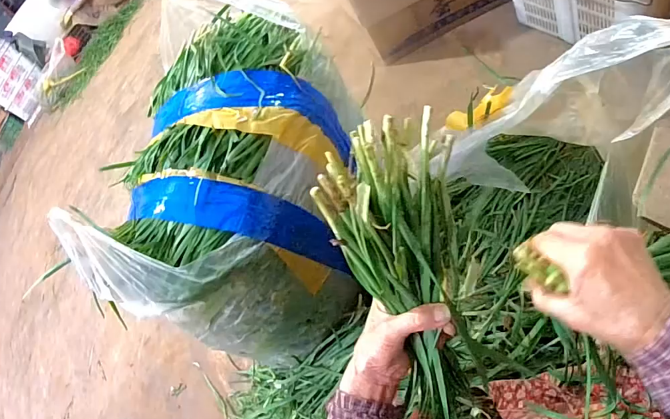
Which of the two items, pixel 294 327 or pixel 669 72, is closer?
pixel 669 72

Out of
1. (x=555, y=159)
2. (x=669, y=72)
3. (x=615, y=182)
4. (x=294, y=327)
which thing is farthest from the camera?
(x=555, y=159)

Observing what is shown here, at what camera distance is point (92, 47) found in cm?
303.9

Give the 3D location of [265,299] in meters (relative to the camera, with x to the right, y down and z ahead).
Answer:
(-0.103, 0.128, 0.581)

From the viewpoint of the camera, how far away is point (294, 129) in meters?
0.546

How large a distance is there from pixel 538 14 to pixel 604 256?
0.997 meters

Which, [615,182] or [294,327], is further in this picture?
[294,327]

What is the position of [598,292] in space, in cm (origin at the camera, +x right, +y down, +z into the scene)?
(16.6, 5.3, 21.9)

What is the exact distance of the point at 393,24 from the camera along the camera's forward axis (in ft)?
3.605

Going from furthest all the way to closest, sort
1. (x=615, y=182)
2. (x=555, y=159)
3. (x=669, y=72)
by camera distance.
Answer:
(x=555, y=159)
(x=615, y=182)
(x=669, y=72)

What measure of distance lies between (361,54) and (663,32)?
42.97 inches

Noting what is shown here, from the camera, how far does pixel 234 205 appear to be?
1.671ft

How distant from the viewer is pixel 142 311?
479mm

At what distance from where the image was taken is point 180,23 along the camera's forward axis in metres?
0.638

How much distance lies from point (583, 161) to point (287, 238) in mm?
675

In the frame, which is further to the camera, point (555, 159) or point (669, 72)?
point (555, 159)

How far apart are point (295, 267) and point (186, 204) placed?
7.03 inches

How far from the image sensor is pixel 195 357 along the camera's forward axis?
108.4cm

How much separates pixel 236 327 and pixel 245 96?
0.337m

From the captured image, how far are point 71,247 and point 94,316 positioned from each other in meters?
1.128

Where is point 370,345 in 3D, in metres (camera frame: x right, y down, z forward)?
(0.029, 0.122, 0.358)

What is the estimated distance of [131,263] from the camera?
46.1cm

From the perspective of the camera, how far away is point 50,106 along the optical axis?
9.937 ft
